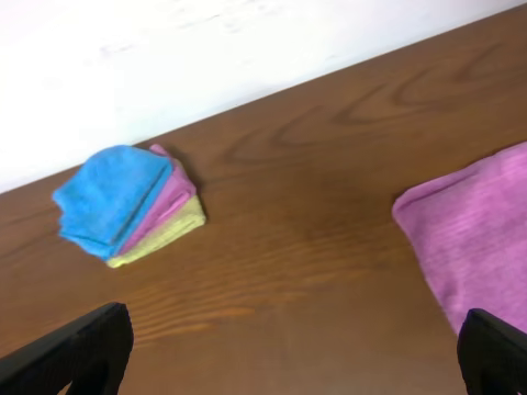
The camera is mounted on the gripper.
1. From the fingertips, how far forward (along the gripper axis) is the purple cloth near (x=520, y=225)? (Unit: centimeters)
The purple cloth near (x=520, y=225) is 30.7 cm ahead.
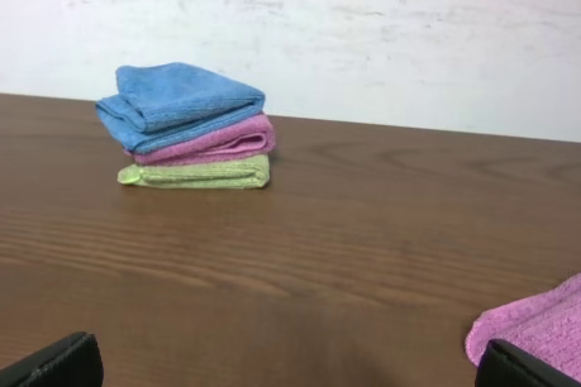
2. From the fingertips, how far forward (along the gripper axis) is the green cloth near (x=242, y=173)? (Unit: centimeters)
The green cloth near (x=242, y=173) is 33.4 cm ahead.
